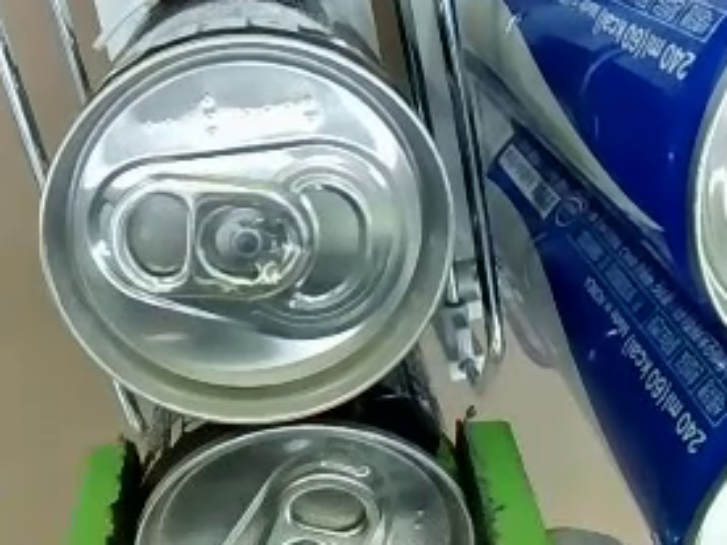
Q: Check whether the distance from the camera to the silver-topped can at pixel [248, 227] is below 19 cm. Return JSON.
A: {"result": true}
Q: Please report the distance between the lens and pixel [130, 256]. [centimeters] Return JSON.
A: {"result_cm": 11.4}
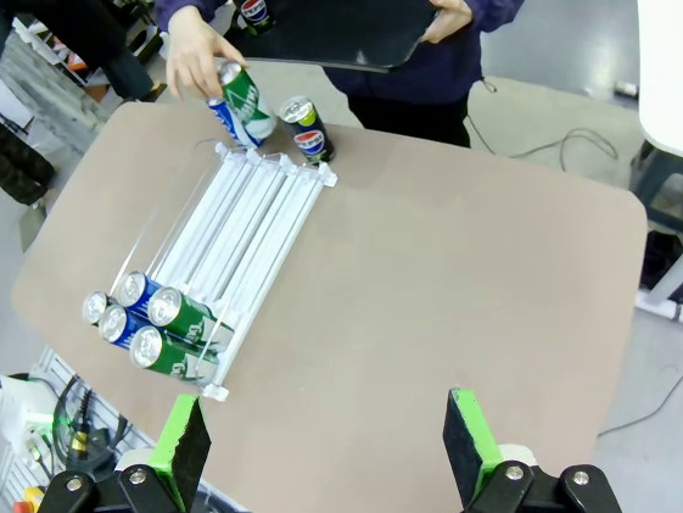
Q: Check whether the distance from the camera to pixel [168, 400] is below 100 cm. Return JSON.
A: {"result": true}
Q: Please report the distance between the lens and the tray at pixel [335, 21]. [centimeters] Return JSON.
A: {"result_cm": 64.0}
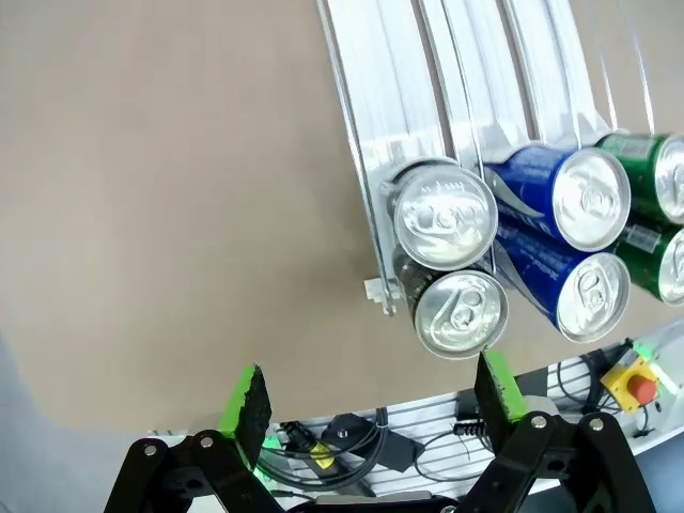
Q: Check whether the distance from the camera to pixel [321, 97] is below 40 cm. Return JSON.
A: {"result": true}
Q: Please report the distance between the lens and pixel [420, 139]. [centimeters] Return JSON.
A: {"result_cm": 28.5}
